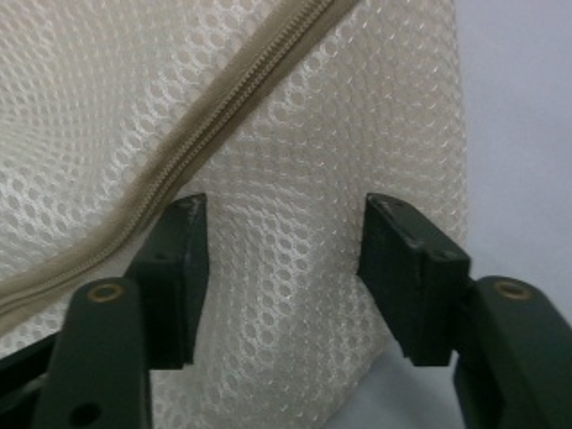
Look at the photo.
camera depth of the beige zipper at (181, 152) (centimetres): 9.9
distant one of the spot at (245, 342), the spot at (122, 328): spot at (245, 342)
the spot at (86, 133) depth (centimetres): 12.1
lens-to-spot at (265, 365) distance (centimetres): 9.9
